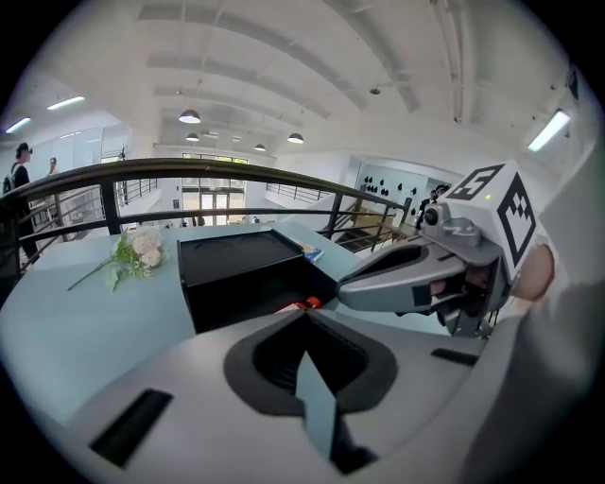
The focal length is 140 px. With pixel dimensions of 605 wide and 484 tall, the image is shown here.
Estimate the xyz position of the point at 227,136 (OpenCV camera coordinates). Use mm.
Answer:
(-3152, -4348, 4736)

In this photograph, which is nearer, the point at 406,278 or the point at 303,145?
the point at 406,278

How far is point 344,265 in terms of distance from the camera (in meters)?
0.458

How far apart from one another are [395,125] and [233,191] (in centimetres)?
679.1

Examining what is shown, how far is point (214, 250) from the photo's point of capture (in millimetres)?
261

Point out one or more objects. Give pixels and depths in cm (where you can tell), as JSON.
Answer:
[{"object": "small red bottle", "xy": [299, 305]}, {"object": "railing", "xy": [188, 170], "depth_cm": 45.4}]

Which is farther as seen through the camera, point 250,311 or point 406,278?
point 250,311

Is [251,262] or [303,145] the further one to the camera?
[303,145]

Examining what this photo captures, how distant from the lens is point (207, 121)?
12.327ft

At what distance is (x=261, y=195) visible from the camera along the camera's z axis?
6.563 meters

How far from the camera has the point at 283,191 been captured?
6.126 m

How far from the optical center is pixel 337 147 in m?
4.355

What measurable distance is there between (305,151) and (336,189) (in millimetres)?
5342

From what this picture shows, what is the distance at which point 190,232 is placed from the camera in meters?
0.433

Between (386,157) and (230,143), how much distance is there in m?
6.026

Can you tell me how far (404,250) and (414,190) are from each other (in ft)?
20.372

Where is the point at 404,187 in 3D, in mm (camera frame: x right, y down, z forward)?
(3880, -2072, 4667)

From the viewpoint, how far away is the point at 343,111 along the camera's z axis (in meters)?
3.574
